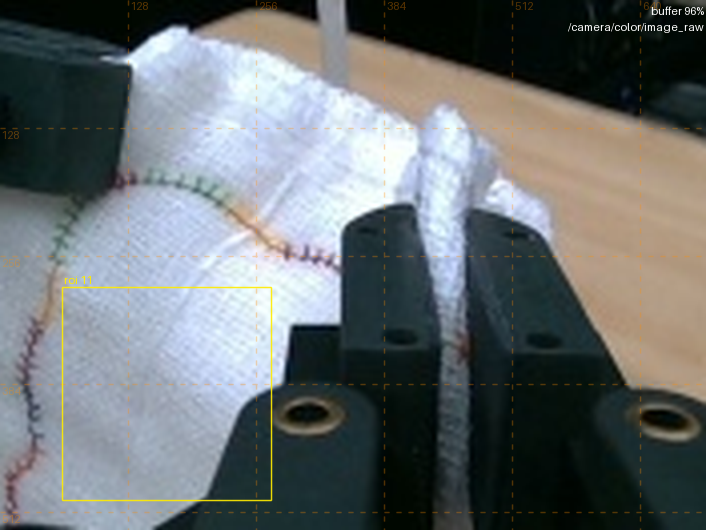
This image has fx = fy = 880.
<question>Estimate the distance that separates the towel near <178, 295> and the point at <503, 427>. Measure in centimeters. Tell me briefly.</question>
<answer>Close to 7.6 cm.</answer>
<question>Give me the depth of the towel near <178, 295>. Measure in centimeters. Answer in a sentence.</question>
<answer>That's 14.1 cm.</answer>
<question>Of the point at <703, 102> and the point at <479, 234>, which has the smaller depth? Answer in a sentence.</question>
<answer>The point at <479, 234> is in front.</answer>
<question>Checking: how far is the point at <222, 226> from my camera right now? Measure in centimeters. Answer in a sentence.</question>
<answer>It's about 14.4 cm away.</answer>
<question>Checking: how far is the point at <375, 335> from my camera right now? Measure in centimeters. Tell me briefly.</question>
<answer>8.0 cm or so.</answer>
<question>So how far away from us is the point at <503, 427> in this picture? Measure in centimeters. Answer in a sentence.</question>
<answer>Its depth is about 7.9 cm.</answer>
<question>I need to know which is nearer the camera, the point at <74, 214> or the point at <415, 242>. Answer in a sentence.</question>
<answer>The closer one is the point at <415, 242>.</answer>
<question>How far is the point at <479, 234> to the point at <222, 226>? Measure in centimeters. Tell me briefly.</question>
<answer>Somewhere around 5.4 cm.</answer>
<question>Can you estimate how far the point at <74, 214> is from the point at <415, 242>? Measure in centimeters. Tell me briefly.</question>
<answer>Just about 7.4 cm.</answer>
